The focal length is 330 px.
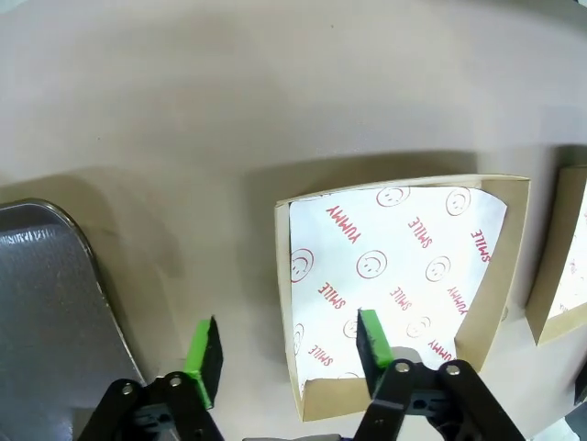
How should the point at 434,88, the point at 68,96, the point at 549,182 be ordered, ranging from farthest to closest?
the point at 549,182, the point at 434,88, the point at 68,96

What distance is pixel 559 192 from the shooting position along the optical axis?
6.96 inches

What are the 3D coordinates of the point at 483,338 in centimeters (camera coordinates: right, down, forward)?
(12.8, 7.7, 18.8)

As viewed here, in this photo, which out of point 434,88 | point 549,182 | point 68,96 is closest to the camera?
point 68,96

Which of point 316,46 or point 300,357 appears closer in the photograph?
point 316,46

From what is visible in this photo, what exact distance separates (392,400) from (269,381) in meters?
0.138

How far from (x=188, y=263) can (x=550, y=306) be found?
0.798ft

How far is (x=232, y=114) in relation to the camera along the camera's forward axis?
14.0 cm

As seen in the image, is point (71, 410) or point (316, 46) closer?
point (316, 46)

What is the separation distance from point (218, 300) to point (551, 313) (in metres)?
0.279

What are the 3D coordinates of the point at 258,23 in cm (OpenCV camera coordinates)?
(-1.5, -8.8, 12.7)

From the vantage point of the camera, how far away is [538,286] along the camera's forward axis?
0.202 m

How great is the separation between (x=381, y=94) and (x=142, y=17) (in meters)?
0.117

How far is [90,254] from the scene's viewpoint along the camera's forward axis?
15.1 cm

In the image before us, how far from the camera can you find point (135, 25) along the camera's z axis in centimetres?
11.9

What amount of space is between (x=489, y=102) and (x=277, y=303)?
16.3 centimetres

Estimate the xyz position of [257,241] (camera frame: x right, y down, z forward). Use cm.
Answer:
(-1.8, 0.8, 16.4)

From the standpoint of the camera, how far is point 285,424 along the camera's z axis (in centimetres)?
22.3

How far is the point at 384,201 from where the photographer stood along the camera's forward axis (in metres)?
0.164

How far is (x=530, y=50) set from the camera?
0.468 feet

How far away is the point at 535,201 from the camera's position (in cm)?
18.0

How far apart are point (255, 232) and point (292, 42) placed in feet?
0.301
